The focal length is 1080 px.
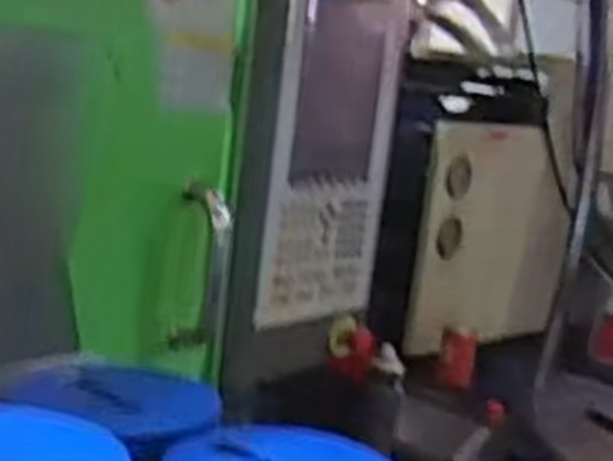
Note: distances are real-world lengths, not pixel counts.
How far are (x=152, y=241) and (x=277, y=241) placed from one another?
0.727ft

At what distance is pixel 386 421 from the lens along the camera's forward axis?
1720 millimetres

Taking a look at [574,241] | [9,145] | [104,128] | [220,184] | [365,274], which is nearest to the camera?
[9,145]

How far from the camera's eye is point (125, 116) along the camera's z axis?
1141mm

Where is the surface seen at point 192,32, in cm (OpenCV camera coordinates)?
(-12.5, -21.3, 119.5)

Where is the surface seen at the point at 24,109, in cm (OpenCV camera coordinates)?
(-26.0, -11.1, 100.7)

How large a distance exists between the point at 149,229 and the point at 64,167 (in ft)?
0.49

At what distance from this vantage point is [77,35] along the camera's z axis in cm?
106.2

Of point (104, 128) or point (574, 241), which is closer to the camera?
point (104, 128)

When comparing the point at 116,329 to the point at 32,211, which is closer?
the point at 32,211

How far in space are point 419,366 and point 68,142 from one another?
3.755ft

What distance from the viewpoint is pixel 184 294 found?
4.142 ft

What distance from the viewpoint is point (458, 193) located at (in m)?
2.08

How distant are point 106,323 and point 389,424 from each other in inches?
26.61

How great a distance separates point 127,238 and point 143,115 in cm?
13.4

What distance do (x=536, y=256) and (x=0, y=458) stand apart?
186.1cm

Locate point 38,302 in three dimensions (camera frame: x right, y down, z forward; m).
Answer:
(-0.274, 0.073, 1.095)

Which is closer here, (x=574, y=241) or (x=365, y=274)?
(x=365, y=274)

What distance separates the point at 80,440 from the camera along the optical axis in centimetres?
61.5

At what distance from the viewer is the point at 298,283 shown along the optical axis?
142.4 centimetres

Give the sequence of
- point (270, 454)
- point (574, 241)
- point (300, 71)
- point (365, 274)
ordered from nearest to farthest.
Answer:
point (270, 454)
point (300, 71)
point (365, 274)
point (574, 241)

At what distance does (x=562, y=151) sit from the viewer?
2.33 m

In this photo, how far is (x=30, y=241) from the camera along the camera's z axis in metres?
1.06
